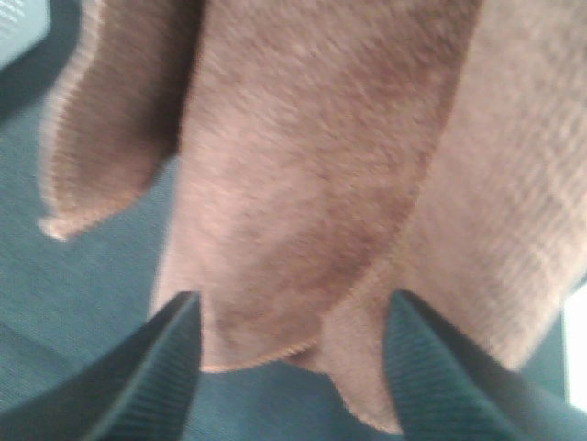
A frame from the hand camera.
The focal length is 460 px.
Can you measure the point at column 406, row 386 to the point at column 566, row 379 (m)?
0.332 meters.

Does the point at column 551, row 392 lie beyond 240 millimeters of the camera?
Yep.

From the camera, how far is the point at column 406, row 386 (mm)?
107 millimeters.

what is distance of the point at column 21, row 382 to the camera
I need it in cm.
26.3 centimeters.

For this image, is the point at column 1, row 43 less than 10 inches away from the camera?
Nope.

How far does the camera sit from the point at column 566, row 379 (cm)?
36.3 centimeters.

